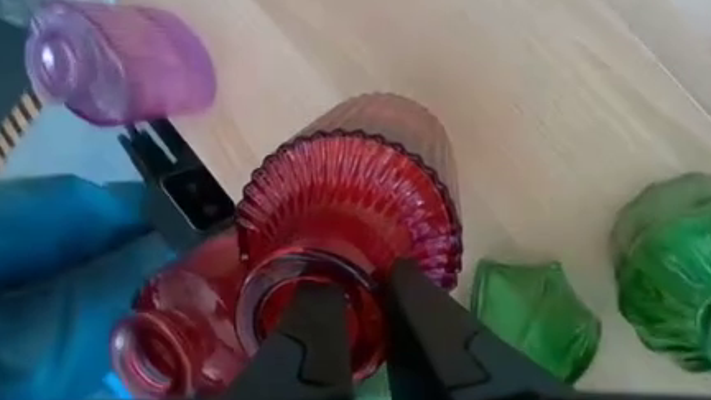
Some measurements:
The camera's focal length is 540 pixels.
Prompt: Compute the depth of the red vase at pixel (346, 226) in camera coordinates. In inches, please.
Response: 4.4in

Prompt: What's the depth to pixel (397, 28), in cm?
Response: 24.5cm

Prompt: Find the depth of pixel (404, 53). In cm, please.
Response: 24.7cm

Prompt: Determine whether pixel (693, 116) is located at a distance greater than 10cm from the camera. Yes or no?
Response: yes

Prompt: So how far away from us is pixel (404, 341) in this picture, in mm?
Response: 73mm

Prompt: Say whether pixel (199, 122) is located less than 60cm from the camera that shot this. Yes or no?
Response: yes

